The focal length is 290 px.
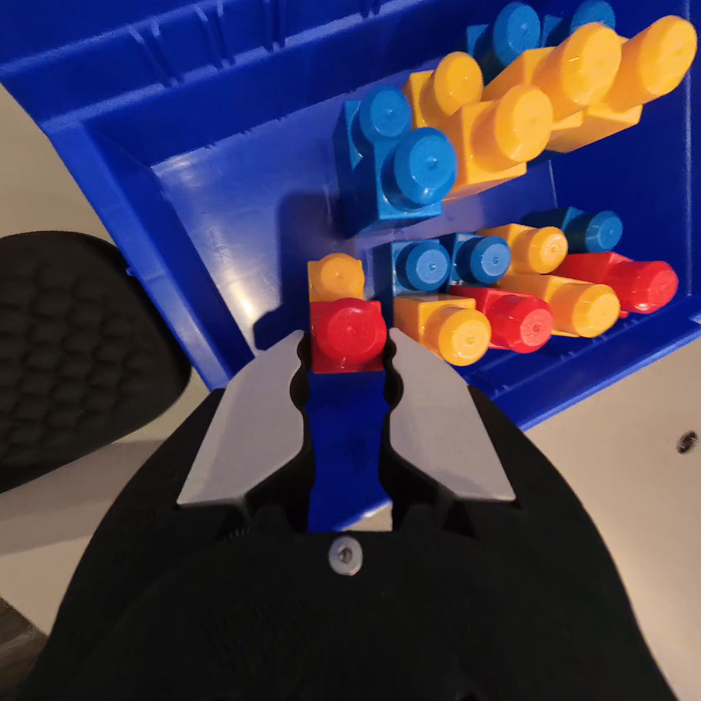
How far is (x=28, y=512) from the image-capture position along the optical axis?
20.1cm

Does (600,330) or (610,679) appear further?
(600,330)

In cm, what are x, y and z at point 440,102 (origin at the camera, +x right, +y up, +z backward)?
(4.4, 12.1, -14.4)

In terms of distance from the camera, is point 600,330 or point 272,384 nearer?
point 272,384

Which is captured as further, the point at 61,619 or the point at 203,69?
the point at 203,69

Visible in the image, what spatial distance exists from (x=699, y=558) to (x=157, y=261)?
2.769 ft

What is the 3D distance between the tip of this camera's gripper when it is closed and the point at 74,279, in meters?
0.15

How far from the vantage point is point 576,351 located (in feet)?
0.58

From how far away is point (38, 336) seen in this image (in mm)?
163

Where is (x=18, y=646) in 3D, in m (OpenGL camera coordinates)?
(-1.082, -0.966, -0.959)

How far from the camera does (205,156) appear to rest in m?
0.17

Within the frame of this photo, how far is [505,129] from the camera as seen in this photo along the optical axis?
0.12m

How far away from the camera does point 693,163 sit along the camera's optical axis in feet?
0.52

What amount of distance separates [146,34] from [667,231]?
276mm

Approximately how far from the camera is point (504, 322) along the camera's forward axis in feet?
0.47

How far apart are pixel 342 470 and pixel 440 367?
94mm

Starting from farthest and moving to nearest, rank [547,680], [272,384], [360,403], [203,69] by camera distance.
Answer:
[360,403], [203,69], [272,384], [547,680]

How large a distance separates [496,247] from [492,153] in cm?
5.4

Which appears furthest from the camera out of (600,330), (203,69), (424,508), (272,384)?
(600,330)

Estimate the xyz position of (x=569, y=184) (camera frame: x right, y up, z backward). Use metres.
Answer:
(0.160, 0.121, -0.215)

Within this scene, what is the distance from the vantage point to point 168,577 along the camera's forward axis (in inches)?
1.88

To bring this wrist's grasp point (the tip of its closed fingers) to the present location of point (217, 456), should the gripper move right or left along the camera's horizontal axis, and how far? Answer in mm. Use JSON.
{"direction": "left", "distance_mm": 31}

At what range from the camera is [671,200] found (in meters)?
0.17

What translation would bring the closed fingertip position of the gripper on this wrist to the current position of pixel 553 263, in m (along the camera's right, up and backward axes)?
(0.123, 0.046, -0.031)

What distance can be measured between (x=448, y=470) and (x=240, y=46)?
0.18 metres

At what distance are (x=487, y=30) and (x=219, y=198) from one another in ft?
0.55

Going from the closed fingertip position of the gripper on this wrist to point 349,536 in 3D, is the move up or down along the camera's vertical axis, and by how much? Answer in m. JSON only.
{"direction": "down", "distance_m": 0.040}
